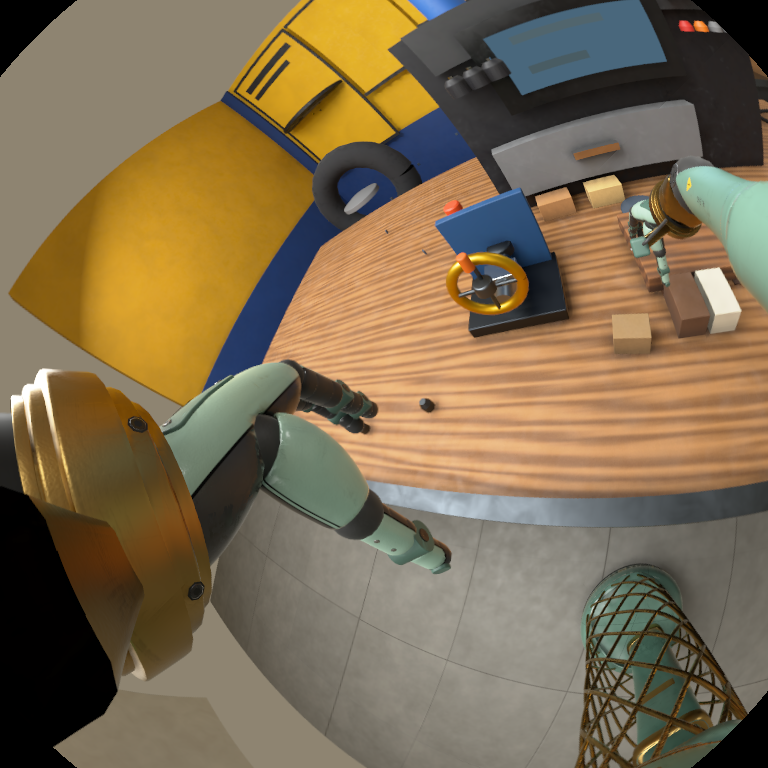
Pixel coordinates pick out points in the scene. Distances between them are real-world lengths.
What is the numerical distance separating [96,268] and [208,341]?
126.0 cm

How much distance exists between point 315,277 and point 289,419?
67.06 inches

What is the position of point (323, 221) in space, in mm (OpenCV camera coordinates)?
(-759, -2039, 3284)

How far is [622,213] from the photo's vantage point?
0.436 meters

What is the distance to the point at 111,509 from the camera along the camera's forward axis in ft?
0.078

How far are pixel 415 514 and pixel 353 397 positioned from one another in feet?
5.024

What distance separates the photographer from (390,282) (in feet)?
3.307

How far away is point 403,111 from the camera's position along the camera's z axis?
7.566 feet

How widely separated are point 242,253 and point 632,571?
3533 millimetres

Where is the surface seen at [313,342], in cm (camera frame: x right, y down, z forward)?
(-29.1, -17.1, 119.3)

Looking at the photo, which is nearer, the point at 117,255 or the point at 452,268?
the point at 452,268

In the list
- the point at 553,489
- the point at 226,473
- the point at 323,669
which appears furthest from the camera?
the point at 323,669

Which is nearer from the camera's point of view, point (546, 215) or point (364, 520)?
point (364, 520)

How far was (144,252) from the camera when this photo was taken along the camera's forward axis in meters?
1.779

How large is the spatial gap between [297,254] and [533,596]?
3.485m

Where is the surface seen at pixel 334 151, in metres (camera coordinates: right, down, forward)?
(-0.301, -1.412, 1.396)

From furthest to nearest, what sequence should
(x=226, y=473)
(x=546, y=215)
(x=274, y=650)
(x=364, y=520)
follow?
(x=274, y=650)
(x=546, y=215)
(x=364, y=520)
(x=226, y=473)

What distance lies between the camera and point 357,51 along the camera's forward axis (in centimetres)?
159.8

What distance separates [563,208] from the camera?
58.5 centimetres

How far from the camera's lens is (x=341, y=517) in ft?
0.264

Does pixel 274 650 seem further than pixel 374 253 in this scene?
Yes

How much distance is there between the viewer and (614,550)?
0.788 metres

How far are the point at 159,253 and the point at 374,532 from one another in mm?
2910
